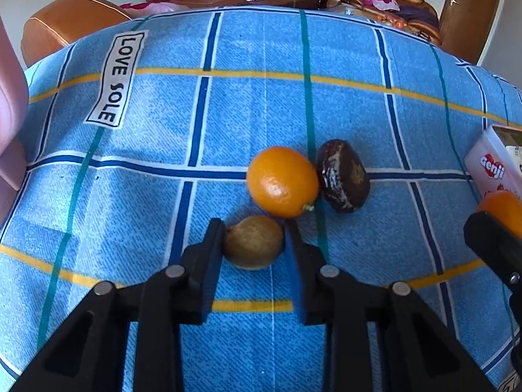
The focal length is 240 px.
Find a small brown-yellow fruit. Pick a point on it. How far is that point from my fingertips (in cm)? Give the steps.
Where the fingertips would meet: pixel (251, 228), depth ≈ 13.1 cm
Small brown-yellow fruit: pixel (254, 242), depth ≈ 10.2 cm
Forward = object depth - fingertip depth = 10.2 - 13.1 = -2.9 cm
Right of the fingertips ≈ 0.1 cm
Down from the fingertips ≈ -0.1 cm
Distance = √(forward² + right² + down²) = √((-2.9)² + 0.1² + (-0.1)²) = 2.9 cm
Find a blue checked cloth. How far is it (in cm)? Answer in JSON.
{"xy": [220, 116], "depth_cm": 16.5}
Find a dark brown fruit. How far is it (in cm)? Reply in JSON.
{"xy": [343, 175], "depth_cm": 12.0}
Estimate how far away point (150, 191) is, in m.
0.133
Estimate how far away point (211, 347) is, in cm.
8.6
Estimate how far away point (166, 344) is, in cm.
4.7
